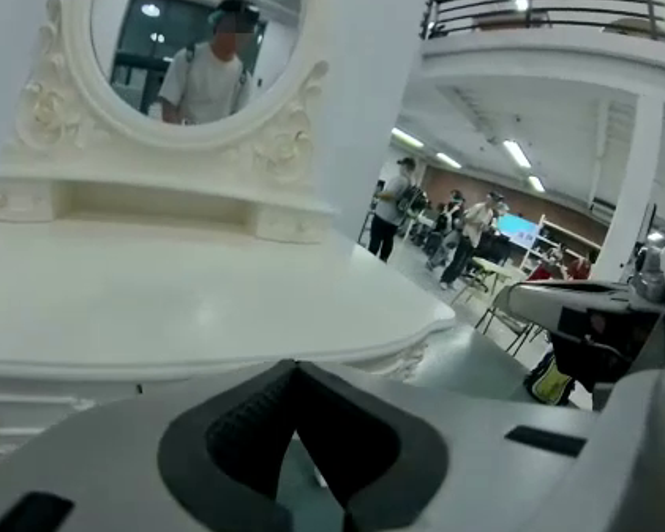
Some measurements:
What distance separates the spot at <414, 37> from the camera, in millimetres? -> Roughly 595 mm.
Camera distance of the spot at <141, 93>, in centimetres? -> The camera is 31.2 cm from the spot at <141, 93>.
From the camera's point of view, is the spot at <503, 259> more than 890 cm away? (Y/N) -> N
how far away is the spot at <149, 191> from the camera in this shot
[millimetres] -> Somewhere near 371 mm.
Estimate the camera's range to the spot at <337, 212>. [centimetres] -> About 55.4 cm from the camera.
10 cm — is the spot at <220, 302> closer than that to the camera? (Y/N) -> N
